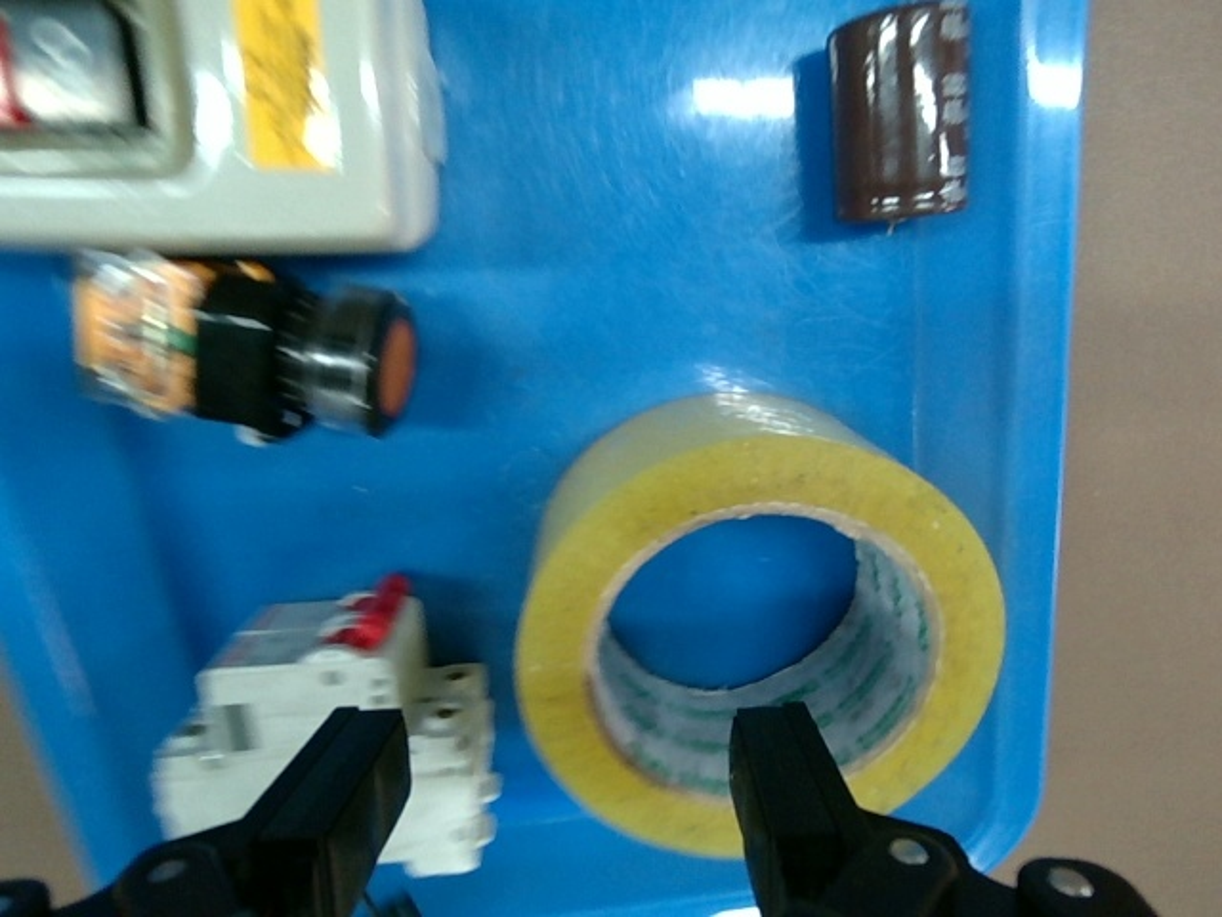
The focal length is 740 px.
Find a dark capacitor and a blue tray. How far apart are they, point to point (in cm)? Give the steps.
Dark capacitor: at (898, 115), depth ≈ 16.0 cm
Blue tray: at (631, 251), depth ≈ 18.8 cm
Offset across the image ≈ 6.1 cm
Depth offset = 18.8 − 16.0 = 2.8 cm
Straight-line distance = √(offset across the image² + depth offset²) = √(6.1² + 2.8²) = 6.7 cm
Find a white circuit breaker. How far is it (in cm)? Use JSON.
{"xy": [287, 692], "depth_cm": 18.0}
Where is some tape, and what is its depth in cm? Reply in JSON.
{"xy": [764, 480], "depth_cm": 15.5}
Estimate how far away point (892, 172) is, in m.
0.163
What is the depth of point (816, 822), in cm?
10.5
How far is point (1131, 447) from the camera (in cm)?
21.2
